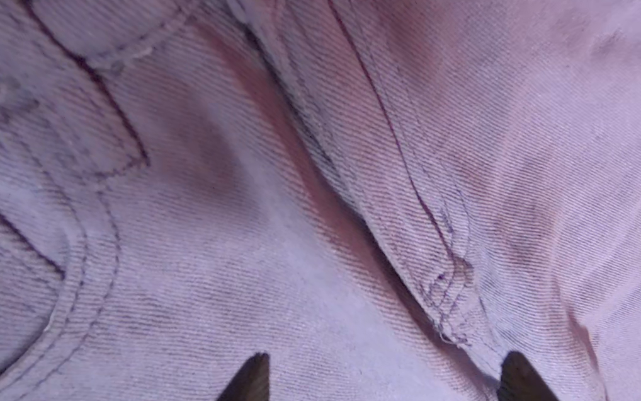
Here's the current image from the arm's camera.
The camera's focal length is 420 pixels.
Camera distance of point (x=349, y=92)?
It's about 5.3 inches away.
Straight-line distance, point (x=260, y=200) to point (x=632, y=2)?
7.0 inches or so.
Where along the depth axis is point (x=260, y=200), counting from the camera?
5.4 inches, roughly.
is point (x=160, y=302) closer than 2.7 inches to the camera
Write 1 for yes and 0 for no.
0
